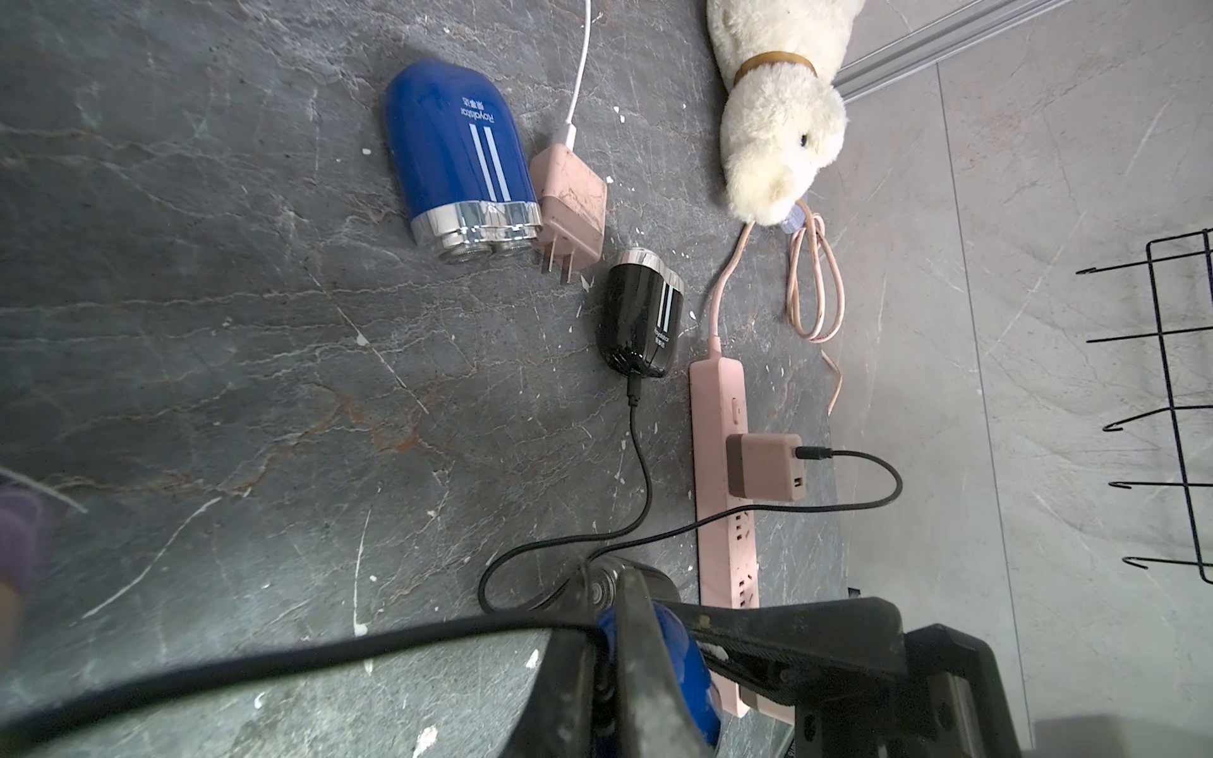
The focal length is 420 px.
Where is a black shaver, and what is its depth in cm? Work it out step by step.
Location: (640, 321)
Edge pixels: (633, 376), (651, 251)
Apparent size = √((651 - 633)² + (376 - 251)²) = 126 px
Physical size ≈ 7.0 cm
Distance from the camera = focal length × physical size / apparent size = 420 × 7.0 / 126 = 23.3 cm
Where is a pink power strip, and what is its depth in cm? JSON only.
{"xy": [720, 400], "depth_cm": 31.1}
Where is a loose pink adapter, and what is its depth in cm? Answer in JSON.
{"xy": [568, 202], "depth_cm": 20.7}
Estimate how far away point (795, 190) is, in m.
0.375
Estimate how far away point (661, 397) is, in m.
0.298
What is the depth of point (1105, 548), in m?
0.491
